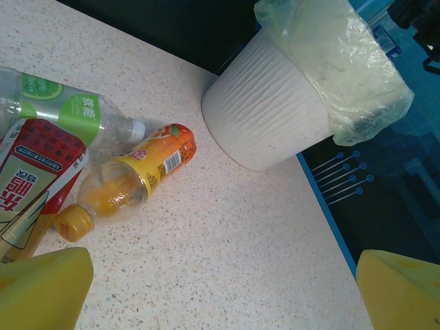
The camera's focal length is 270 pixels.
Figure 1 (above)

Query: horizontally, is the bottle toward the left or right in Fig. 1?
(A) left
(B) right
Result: (A)
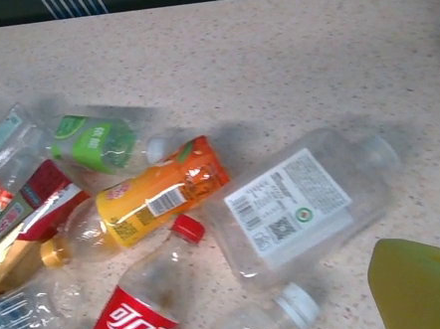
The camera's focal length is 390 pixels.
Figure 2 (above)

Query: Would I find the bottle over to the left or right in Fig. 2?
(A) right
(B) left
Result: (A)
